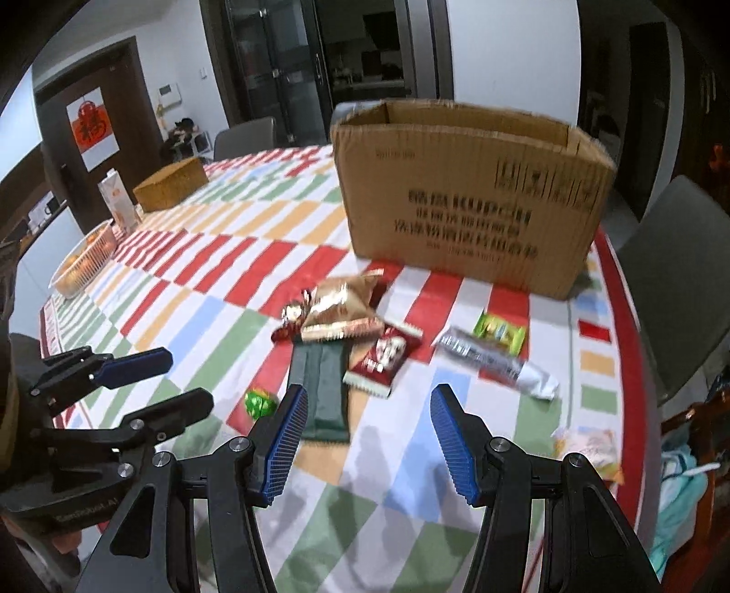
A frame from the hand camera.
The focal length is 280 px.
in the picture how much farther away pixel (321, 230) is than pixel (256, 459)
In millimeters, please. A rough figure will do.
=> 287 mm
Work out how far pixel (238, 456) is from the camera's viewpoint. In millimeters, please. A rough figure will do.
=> 70 mm
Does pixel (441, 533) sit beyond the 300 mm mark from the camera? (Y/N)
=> N
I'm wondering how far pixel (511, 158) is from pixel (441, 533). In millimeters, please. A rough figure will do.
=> 253 mm
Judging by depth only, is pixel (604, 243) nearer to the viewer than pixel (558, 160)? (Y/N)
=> N
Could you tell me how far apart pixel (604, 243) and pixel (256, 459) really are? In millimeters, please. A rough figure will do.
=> 449 mm
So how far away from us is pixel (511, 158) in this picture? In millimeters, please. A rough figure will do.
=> 157 mm
